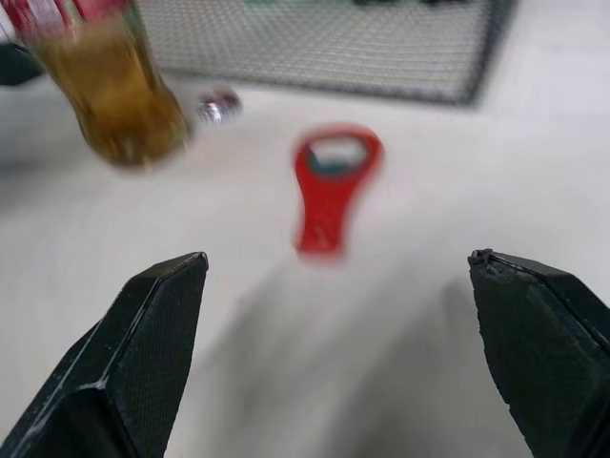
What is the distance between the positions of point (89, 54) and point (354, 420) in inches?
7.38

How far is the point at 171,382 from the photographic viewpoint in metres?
0.07

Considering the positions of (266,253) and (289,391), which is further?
(266,253)

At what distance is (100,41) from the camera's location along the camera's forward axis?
17.2 centimetres

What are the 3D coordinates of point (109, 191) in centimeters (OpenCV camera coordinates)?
(-10.7, -2.1, 21.0)

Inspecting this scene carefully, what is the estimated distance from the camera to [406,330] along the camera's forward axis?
0.405 ft

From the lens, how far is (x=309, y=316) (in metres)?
0.14

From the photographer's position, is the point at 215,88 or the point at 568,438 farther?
the point at 215,88

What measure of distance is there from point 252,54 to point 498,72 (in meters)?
0.18

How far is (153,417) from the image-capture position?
66mm

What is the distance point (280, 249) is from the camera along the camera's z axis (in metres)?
0.16

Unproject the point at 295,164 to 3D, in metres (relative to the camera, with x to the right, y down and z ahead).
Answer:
(-0.002, -0.033, 0.194)

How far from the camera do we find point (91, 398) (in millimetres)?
56

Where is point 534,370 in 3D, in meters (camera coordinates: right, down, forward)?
(0.044, 0.027, 0.070)

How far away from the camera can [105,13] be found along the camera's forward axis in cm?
16.9

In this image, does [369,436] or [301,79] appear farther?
[301,79]

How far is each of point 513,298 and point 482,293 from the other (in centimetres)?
1.3

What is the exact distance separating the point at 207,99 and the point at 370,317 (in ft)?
0.65

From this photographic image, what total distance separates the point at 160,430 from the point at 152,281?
2.8 centimetres

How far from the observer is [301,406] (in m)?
0.11

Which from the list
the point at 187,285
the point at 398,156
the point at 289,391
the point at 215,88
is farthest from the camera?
the point at 215,88

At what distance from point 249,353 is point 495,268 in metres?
0.08

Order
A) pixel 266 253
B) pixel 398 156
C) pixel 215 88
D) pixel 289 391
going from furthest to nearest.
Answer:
pixel 215 88 → pixel 398 156 → pixel 266 253 → pixel 289 391
